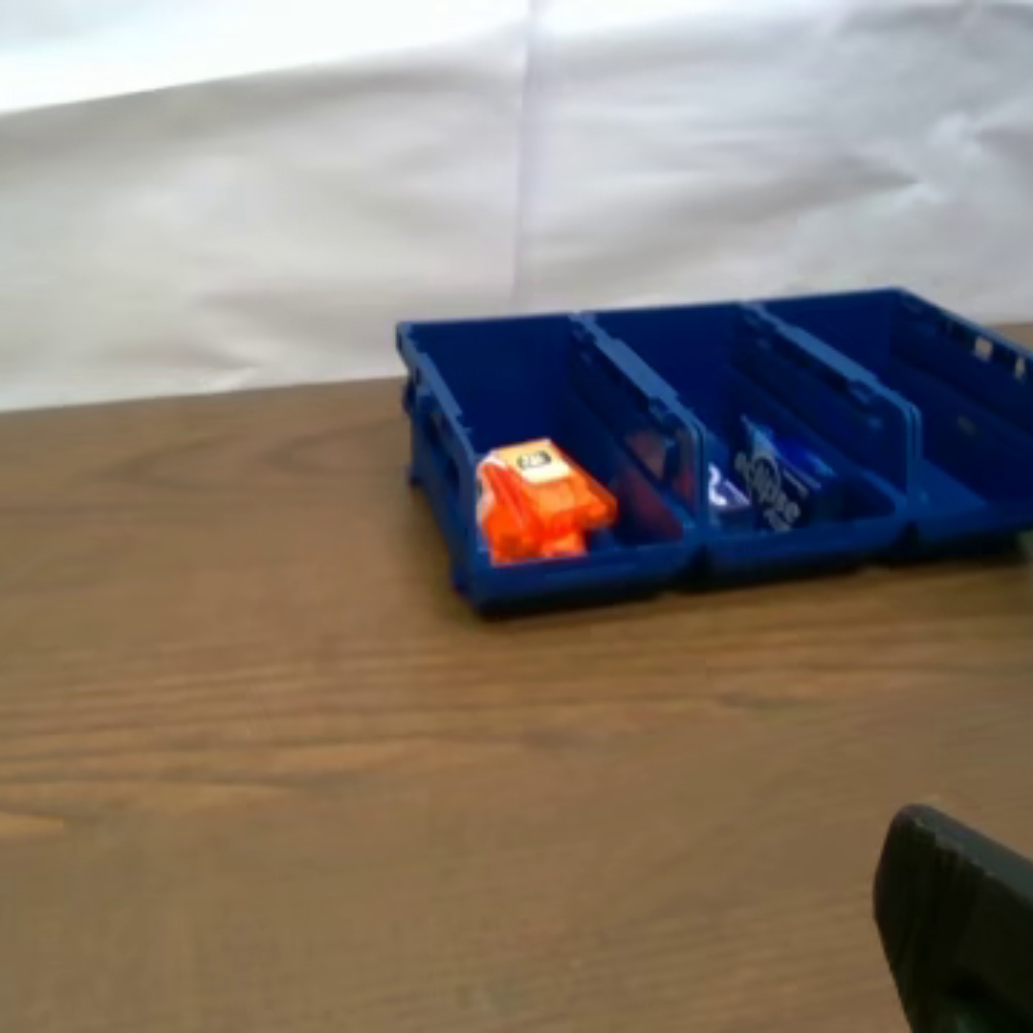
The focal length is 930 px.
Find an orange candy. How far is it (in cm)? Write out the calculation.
Location: (549, 503)
Edges: (476, 506), (607, 493)
Span in pixels = √((607 - 476)² + (506 - 493)²) = 132 px
True span ≈ 5.8 cm
Distance = focal length × true span / span in pixels = 930 × 5.8 / 132 = 40.9 cm
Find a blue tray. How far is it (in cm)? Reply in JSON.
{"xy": [951, 426], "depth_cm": 48.0}
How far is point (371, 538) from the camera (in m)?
0.461
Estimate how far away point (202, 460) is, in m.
0.530
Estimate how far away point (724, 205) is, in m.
0.600
